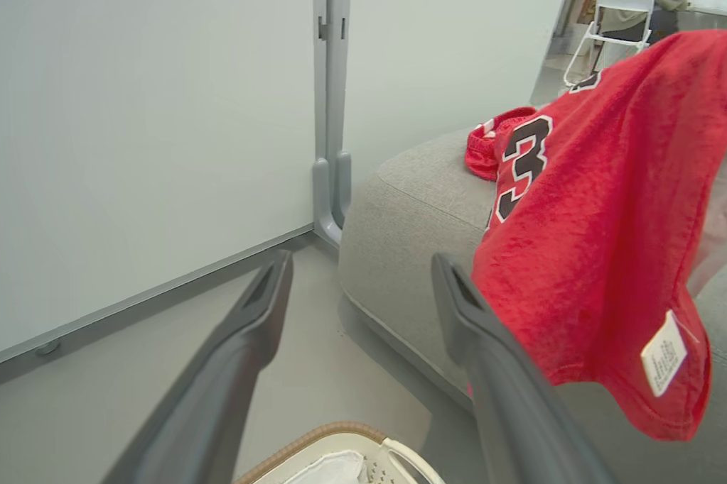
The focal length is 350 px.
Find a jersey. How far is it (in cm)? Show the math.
Pixel: (610, 158)
Endpoints: (495, 200), (701, 232)
Apparent span = sqrt((701 - 495)^2 + (232 - 200)^2) = 208 px
True span: about 11.8 cm
Distance from the camera = focal length * true span / apparent span = 350 * 11.8 / 208 = 19.9 cm
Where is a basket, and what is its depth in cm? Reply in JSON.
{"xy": [335, 437], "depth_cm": 37.5}
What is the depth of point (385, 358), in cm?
61.6
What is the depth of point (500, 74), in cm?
107.8
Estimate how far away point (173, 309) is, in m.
0.677
